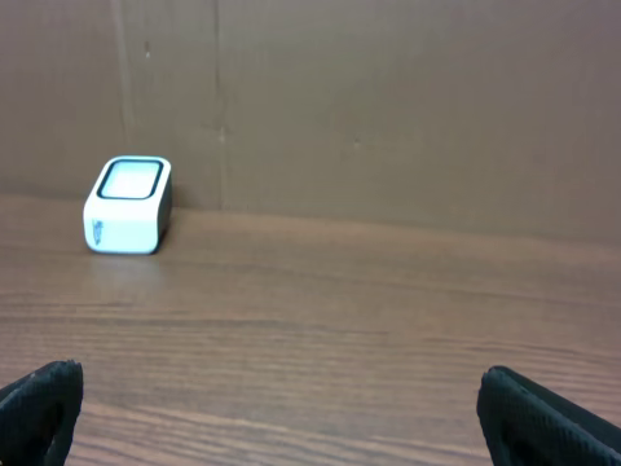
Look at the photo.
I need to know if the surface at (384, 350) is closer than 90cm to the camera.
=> Yes.
